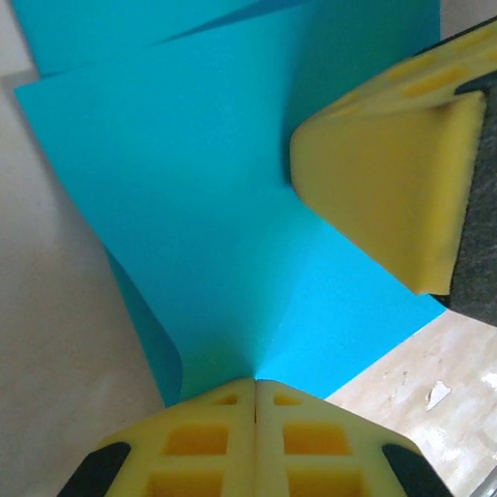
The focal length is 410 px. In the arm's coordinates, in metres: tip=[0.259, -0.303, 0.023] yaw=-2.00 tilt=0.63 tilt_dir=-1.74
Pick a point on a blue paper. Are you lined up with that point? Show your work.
Blue paper: at (163, 139)
Going straight down, the gripper lands at: (236, 383)
Offset right in the picture: about -0.016 m
Offset up in the picture: about 0.057 m
Picture right, in the arm's axes = (cos(yaw), sin(yaw)) = (cos(-2.00), sin(-2.00)) = (-0.416, -0.909)
Picture up, in the arm's axes = (-sin(yaw), cos(yaw)) = (0.909, -0.416)
Move = offset right * picture right + offset up * picture up = -0.016 * (-0.416, -0.909) + 0.057 * (0.909, -0.416) = (0.058, -0.009) m
Goal = tip + move = (0.259, -0.303) + (0.058, -0.009) = (0.317, -0.312) m
Length of the move = sqrt(0.058^2 + (-0.009)^2) = 0.059 m
Lined up (within 0.02 m)? 0.059 >= 0.02, so no
